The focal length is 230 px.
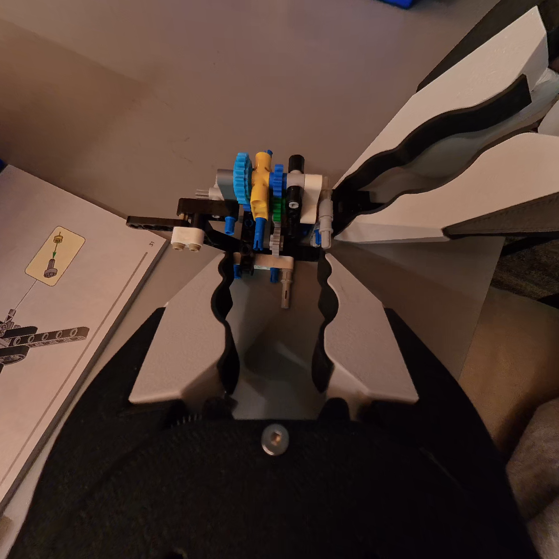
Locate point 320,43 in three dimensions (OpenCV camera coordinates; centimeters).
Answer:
(3.4, -19.6, 19.4)

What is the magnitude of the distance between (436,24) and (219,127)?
8.18 inches

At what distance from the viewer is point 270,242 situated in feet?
0.411

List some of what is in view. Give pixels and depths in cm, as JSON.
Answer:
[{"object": "grey table", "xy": [211, 90], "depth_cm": 18.3}, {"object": "open instruction booklet", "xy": [75, 287], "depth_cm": 14.6}, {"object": "partly built lego assembly", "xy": [260, 205], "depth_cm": 10.7}]

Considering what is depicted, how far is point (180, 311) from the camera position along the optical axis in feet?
0.297

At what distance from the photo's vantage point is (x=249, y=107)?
180mm

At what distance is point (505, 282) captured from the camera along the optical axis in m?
0.923

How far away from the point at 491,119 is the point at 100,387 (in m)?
0.174

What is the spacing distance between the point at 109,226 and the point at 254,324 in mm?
116

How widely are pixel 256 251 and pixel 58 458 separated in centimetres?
11.6

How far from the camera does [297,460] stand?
47mm

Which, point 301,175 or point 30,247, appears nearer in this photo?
point 301,175

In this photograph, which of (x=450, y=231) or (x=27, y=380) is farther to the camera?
(x=27, y=380)

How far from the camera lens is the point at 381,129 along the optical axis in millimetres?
177

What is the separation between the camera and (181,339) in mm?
78

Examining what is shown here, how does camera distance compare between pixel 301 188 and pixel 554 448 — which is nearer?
pixel 301 188

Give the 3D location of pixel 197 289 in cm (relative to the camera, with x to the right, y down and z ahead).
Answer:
(-3.5, 0.4, 10.1)

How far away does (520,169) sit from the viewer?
3.23 inches
